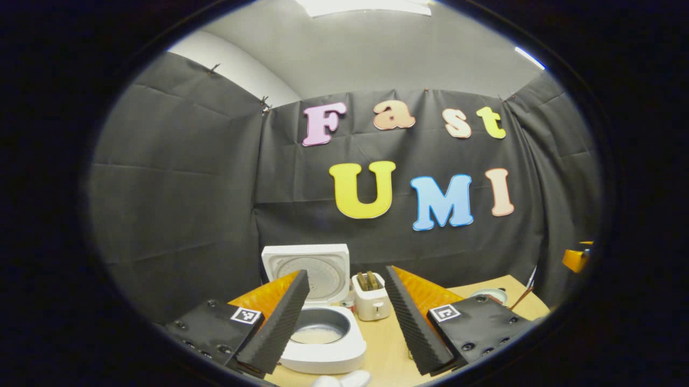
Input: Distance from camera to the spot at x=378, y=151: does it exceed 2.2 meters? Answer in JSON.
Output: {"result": false}
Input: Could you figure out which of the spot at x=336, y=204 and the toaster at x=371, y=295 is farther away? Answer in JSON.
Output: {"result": "spot at x=336, y=204"}
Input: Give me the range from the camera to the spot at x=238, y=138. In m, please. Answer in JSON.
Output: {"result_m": 0.954}
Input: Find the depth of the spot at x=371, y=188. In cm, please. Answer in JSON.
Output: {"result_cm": 94.9}
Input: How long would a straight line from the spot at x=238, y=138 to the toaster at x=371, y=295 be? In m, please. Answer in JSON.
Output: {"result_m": 1.272}
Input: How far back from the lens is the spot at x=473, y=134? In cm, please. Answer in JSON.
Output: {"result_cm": 80.3}
